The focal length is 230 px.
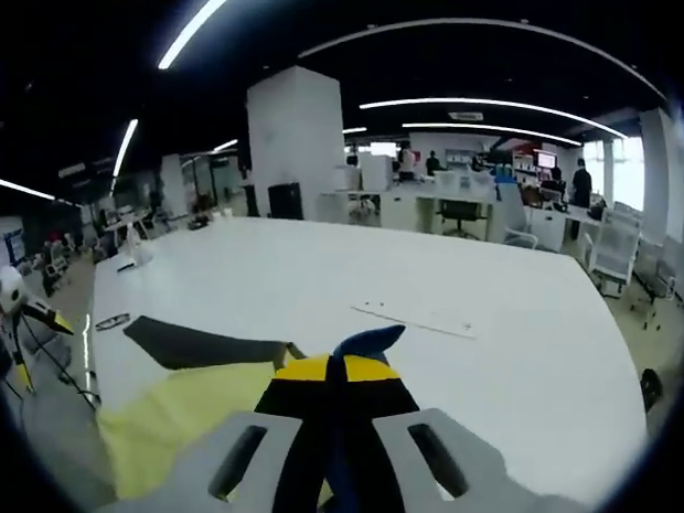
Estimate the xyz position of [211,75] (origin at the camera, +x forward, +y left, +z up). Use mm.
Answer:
(2182, 1860, 2592)

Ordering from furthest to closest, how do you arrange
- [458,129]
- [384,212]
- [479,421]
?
[458,129], [384,212], [479,421]

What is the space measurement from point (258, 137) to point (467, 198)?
9.233ft

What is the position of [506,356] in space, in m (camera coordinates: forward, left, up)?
(0.308, -0.292, -0.178)

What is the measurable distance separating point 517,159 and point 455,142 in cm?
201.8

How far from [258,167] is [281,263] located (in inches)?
110.60

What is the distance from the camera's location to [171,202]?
468.3 centimetres

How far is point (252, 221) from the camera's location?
1.435 metres

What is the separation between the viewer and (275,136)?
2.761 m

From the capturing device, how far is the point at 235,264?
78.3 centimetres

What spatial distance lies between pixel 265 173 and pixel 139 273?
2601 millimetres

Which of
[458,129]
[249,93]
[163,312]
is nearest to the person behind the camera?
[163,312]

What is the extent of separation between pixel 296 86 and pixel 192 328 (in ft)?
10.077

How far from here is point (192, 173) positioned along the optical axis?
4.969 metres

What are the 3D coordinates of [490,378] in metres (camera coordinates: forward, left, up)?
(0.277, -0.236, -0.194)

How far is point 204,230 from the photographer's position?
53.24 inches

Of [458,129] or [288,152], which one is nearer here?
[288,152]

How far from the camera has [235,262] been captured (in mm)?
799

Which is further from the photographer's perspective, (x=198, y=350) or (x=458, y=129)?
(x=458, y=129)

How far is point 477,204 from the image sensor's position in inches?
105.66

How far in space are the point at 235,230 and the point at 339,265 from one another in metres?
0.833

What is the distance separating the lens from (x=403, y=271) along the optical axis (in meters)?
0.652

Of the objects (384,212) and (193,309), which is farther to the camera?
(384,212)
